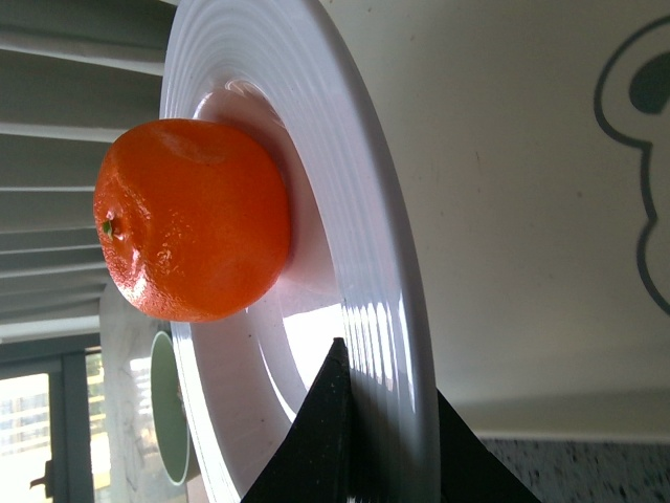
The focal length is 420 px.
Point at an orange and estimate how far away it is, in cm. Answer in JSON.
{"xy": [192, 215], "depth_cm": 12.3}
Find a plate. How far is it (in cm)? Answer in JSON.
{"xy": [350, 282], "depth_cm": 7.3}
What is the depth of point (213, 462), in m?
0.182
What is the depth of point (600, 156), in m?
0.126
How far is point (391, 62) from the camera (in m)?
0.200
